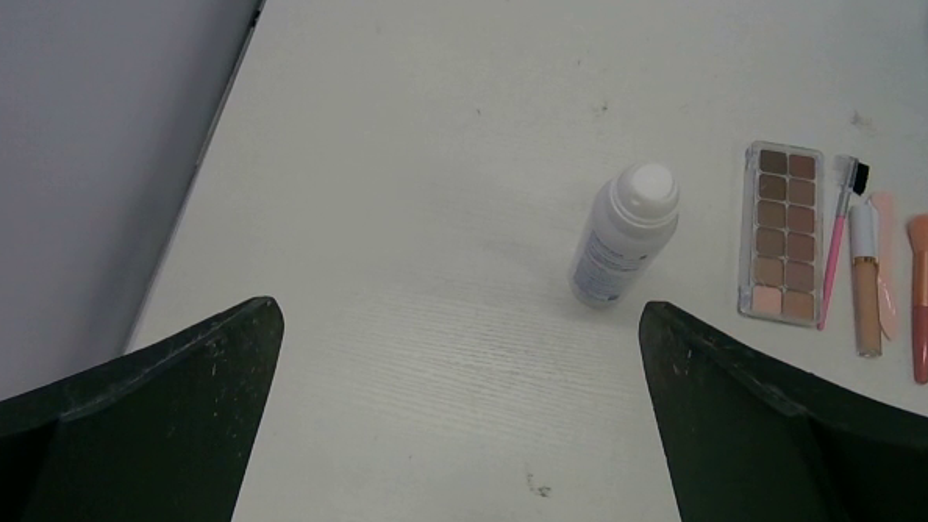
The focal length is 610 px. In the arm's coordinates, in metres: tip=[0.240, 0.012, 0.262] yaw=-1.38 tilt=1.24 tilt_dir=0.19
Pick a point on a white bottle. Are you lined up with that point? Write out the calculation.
White bottle: at (628, 233)
Spot straight below the gripper: (479, 410)
Error right in the picture ≈ 0.071 m
Error up in the picture ≈ 0.067 m
Picture right, in the arm's axes = (cos(yaw), sin(yaw)) = (cos(-1.38), sin(-1.38)) = (0.190, -0.982)
Picture up, in the arm's axes = (-sin(yaw), cos(yaw)) = (0.982, 0.190)
Move = error right × picture right + error up × picture up = 0.071 × (0.190, -0.982) + 0.067 × (0.982, 0.190) = (0.079, -0.057) m
Goal = tip + move = (0.240, 0.012) + (0.079, -0.057) = (0.319, -0.045) m
Distance to move = √(0.079² + (-0.057)²) = 0.097 m
Lined up (within 0.02 m)? 0.097 ≥ 0.02, so no
